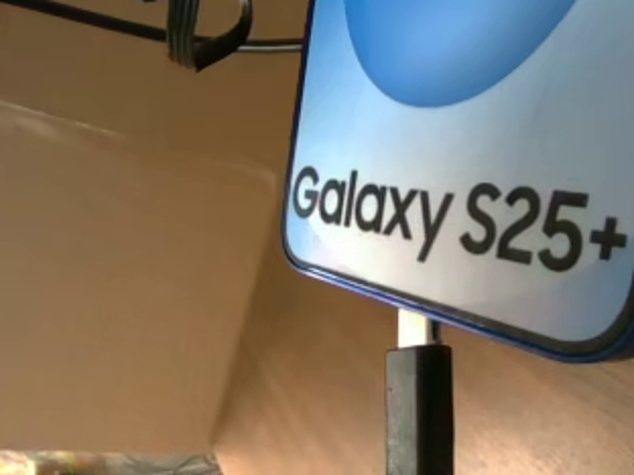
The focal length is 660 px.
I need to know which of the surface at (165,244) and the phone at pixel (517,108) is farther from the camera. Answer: Farther: the surface at (165,244)
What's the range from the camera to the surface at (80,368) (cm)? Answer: It's 88.1 centimetres away.
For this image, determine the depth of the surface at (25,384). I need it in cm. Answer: Depth: 86.9 centimetres.
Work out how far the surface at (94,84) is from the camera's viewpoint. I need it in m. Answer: Roughly 0.786 metres.
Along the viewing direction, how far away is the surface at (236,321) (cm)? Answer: About 91.8 centimetres.
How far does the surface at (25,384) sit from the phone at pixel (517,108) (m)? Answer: Looks like 0.896 metres.
